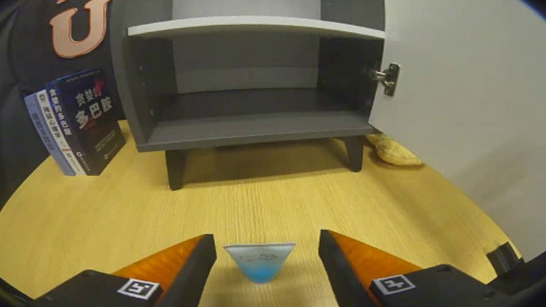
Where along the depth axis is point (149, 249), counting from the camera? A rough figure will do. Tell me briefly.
About 11 inches.

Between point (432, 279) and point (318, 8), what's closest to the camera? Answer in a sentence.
Point (432, 279) is nearer the lens.

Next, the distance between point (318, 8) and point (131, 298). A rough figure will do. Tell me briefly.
29 inches

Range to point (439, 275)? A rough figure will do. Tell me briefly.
Roughly 3 inches from the viewpoint.

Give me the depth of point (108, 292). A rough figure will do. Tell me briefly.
About 2 inches from the camera.

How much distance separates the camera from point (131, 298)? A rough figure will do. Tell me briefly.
Depth: 2 inches.

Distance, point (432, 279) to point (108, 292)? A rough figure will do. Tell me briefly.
~5 inches

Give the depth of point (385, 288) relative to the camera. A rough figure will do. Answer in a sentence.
Its depth is about 3 inches.

